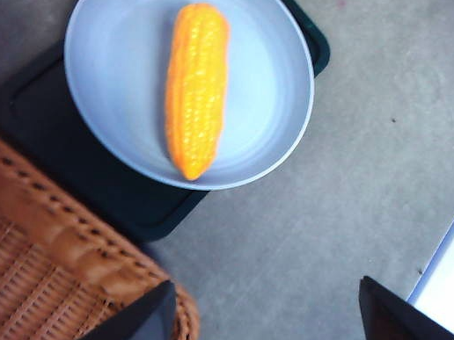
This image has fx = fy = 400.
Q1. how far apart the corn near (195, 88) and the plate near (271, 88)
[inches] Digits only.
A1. 3.6

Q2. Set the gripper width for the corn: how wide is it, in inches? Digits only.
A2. 1.8

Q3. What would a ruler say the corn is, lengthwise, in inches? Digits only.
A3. 5.7

